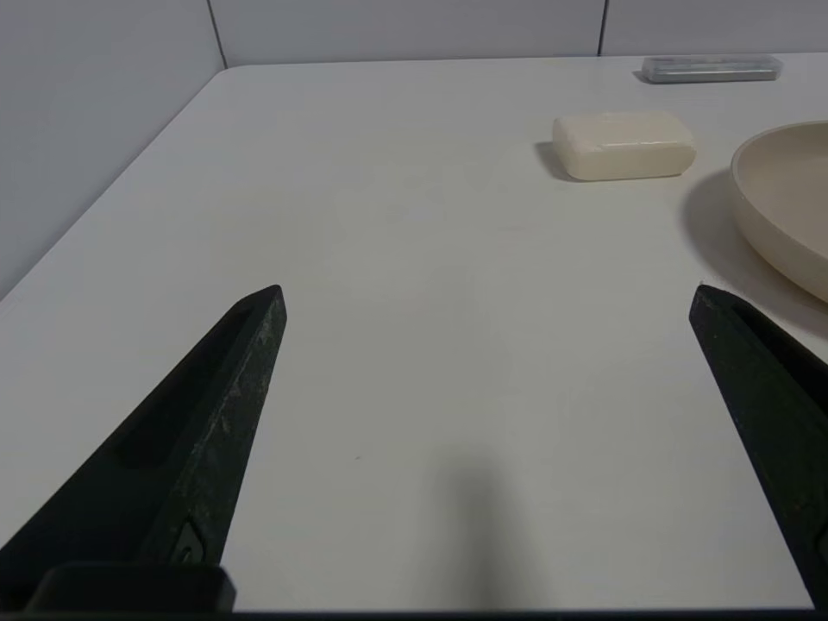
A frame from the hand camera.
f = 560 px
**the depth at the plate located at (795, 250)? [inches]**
11.0 inches

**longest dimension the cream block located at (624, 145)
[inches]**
3.7 inches

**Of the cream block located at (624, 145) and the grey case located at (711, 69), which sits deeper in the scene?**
the grey case

